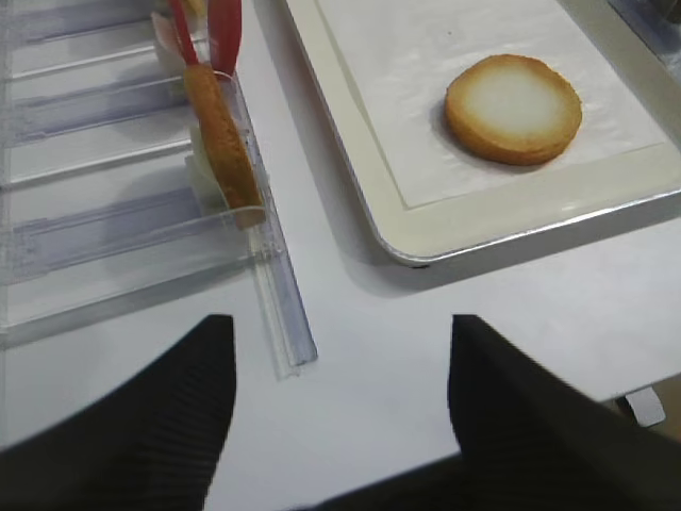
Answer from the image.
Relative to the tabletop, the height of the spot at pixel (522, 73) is 2cm.
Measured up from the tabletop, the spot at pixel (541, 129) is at 2cm.
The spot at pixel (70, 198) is 0cm above the tabletop.
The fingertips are 18cm off the tabletop.
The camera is 30cm above the tabletop.
